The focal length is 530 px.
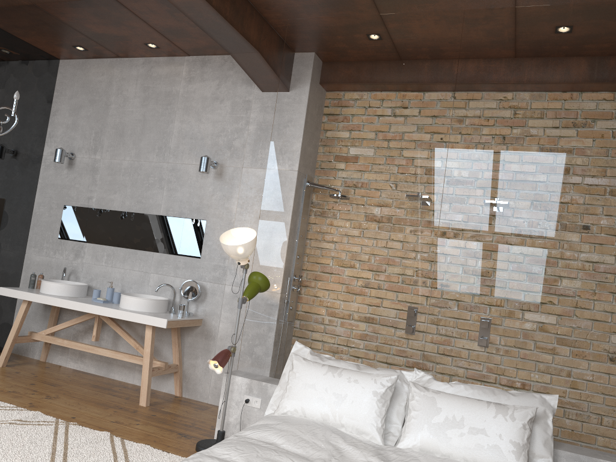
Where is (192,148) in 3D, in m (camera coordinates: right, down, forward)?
(-1.15, -0.82, 5.35)

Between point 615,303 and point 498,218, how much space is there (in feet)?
2.86

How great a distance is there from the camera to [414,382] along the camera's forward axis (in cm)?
328

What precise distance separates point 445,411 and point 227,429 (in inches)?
66.4

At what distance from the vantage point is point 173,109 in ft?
18.0

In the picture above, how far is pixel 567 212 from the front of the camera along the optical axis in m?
3.46

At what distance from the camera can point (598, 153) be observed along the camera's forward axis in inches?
135

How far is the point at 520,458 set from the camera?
2.83 m

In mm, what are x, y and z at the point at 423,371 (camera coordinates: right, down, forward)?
(792, 966, 3668)

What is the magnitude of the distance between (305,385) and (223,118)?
294cm

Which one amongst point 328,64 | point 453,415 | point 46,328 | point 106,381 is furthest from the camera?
point 46,328

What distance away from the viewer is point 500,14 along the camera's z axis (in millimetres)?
3776

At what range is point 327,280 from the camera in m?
4.00

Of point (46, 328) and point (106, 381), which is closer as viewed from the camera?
point (106, 381)

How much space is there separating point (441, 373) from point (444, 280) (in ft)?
2.06

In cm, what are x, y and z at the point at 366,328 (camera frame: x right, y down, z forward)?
(42, 70, 385)

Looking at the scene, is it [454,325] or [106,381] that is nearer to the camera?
[454,325]

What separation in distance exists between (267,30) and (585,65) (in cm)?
247

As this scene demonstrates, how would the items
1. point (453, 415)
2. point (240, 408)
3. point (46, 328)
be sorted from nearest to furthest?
point (453, 415), point (240, 408), point (46, 328)

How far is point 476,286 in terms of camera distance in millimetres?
3610

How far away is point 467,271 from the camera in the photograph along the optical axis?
3642mm

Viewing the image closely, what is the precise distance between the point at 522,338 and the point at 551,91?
65.4 inches
